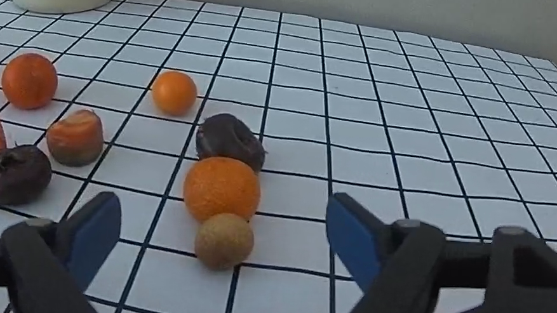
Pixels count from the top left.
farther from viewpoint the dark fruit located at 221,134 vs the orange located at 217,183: The dark fruit
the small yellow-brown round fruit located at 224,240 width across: 27 millimeters
